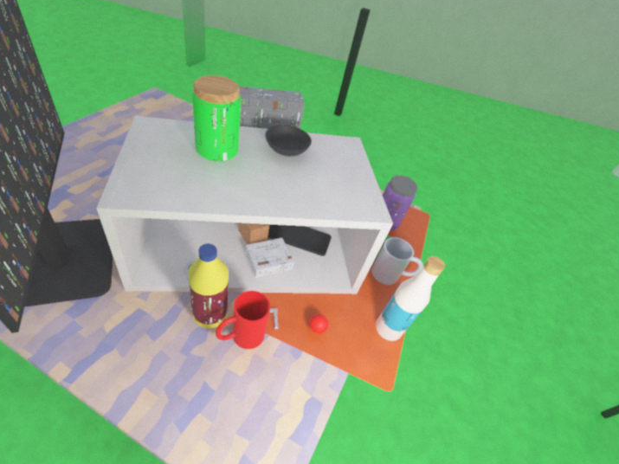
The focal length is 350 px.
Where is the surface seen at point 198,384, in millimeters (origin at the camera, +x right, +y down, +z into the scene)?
(-199, 273, 614)

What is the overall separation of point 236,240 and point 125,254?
257 mm

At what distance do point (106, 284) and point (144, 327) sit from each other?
12.8 centimetres

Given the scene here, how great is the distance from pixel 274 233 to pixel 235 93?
360 mm

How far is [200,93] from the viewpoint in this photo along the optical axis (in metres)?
0.591

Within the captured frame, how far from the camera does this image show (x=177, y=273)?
745 mm

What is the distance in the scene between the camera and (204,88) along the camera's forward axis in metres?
0.597

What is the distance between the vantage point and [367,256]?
2.368 feet

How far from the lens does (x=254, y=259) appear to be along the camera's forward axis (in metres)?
0.776

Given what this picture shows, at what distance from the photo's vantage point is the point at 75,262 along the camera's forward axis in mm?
722

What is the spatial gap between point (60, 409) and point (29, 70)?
1.046 meters

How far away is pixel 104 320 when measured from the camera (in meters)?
0.660

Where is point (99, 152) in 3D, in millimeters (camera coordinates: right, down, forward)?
(-603, -228, 991)

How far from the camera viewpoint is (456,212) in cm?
225.8

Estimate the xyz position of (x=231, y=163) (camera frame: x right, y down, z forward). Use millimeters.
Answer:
(-155, -136, 690)

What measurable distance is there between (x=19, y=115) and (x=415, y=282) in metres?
0.728

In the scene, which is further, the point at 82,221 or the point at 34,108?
the point at 82,221

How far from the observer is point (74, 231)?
77.6cm

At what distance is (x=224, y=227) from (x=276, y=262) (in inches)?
7.00
